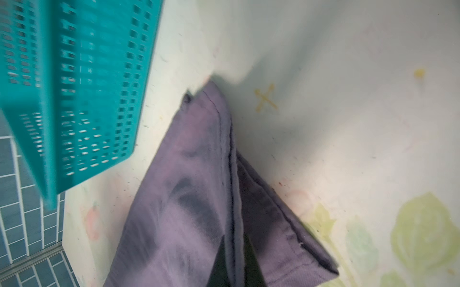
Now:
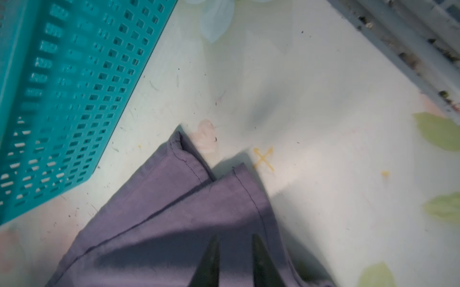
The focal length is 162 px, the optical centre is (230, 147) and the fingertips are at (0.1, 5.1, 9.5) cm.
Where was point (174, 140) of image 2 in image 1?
[184, 102]
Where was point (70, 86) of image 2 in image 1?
[93, 74]
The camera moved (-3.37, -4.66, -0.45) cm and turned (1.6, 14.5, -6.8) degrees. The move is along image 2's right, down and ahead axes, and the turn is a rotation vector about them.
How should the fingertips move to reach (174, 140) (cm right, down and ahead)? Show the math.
Same point in image 1: (184, 102)
Lens distortion: small
With the camera's turn undone = (184, 102) rotated by (-1.6, -14.5, 6.8) degrees = (142, 94)
Disparity in y = 94 − 140 = -46 px
Pixels from centre = 94 − 147 = -53 px
Depth = (focal length × move down − pixels from centre × move ahead) ÷ disparity = (162 × (-4.66) − (-53) × (-0.45)) ÷ (-46) = (-754.92 − 23.85) ÷ (-46) = -778.77 ÷ (-46) = 16.9 cm
Right of the camera = (x − centre x) × depth ÷ focal length = (174 − 230) × 16.9 ÷ 162 = -5.8 cm
Down from the camera = (y − centre y) × depth ÷ focal length = (140 − 147) × 16.9 ÷ 162 = -0.7 cm
From the fingertips = (right, down, depth) − fingertips = (-5.8, -0.7, 16.9) − (0.1, 5.1, 9.5) = (-5.9, -5.8, 7.4) cm
Is that point where the fingertips would close? no
